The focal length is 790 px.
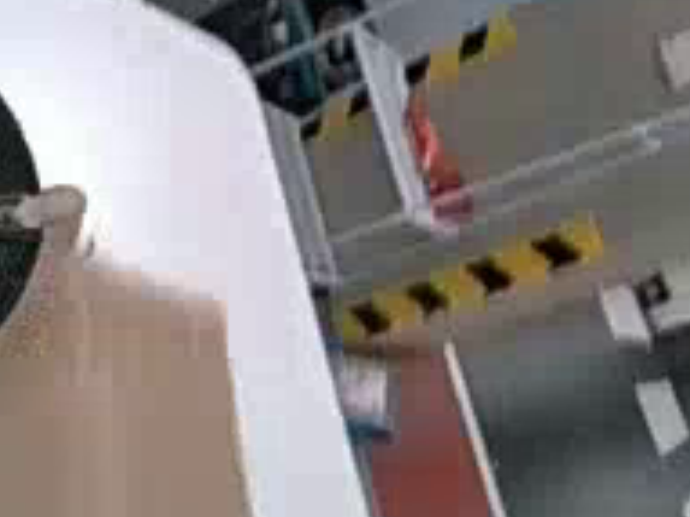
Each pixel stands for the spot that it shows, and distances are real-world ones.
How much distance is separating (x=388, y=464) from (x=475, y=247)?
732 mm

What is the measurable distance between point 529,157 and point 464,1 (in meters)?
0.524

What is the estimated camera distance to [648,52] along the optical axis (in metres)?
1.977

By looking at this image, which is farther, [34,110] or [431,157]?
[431,157]

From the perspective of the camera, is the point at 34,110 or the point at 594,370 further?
the point at 594,370

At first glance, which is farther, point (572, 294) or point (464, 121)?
point (572, 294)

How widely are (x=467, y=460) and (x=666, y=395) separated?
5098 mm

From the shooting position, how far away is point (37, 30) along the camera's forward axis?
43.2cm

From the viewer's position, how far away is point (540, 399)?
4025mm

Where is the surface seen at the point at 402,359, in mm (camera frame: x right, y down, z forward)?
(197, 349, 2775)

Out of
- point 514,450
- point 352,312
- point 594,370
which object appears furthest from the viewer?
point 594,370

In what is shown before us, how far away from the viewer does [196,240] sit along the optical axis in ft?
1.619

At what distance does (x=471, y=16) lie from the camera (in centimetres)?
224.3

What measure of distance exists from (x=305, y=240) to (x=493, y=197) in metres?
0.531

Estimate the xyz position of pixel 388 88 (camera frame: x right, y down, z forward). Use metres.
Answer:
(0.111, -0.447, 2.040)

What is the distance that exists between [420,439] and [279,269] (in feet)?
7.186

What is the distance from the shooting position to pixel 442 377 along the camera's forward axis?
9.906 ft

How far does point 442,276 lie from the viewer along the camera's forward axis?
2.177 m

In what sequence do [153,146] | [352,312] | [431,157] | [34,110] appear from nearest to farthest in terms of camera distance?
1. [34,110]
2. [153,146]
3. [431,157]
4. [352,312]

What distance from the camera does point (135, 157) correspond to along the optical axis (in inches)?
18.54

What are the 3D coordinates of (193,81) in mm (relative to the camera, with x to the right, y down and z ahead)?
(-110, -129, 556)

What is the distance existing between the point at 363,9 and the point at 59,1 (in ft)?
7.148

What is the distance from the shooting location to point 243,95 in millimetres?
608
